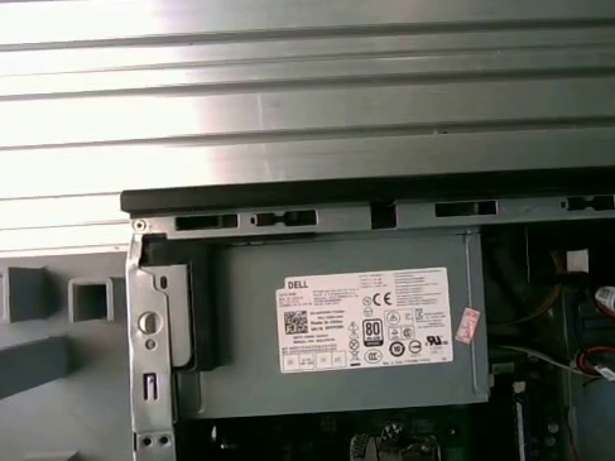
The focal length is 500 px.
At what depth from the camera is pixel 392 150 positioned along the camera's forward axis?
386 mm

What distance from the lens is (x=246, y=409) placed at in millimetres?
219

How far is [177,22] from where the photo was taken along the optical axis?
40.6cm

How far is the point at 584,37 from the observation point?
386 millimetres

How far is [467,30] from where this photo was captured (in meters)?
0.392

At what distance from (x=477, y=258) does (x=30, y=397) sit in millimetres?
342

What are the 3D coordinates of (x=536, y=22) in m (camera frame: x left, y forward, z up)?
(-0.180, 0.390, 0.164)

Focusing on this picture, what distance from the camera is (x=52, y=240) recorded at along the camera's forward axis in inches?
15.54

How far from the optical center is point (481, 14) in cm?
39.3

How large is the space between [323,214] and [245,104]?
20.9cm

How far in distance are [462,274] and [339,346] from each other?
6.4 centimetres

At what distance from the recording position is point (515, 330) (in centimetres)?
35.9

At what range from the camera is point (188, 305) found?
21.3 cm

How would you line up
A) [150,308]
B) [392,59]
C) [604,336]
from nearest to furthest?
[150,308] < [604,336] < [392,59]

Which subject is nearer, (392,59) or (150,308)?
(150,308)

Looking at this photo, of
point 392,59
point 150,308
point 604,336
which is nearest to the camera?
point 150,308

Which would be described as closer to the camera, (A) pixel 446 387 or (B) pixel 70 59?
(A) pixel 446 387

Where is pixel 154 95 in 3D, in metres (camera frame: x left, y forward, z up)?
(0.117, 0.401, 0.104)

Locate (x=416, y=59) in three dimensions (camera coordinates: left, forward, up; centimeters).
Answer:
(-8.5, 39.2, 13.2)

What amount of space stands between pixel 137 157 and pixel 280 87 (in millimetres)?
123

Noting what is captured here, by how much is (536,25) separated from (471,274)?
270 mm

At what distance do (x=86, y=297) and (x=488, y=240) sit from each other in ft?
0.958

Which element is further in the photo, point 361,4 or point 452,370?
point 361,4
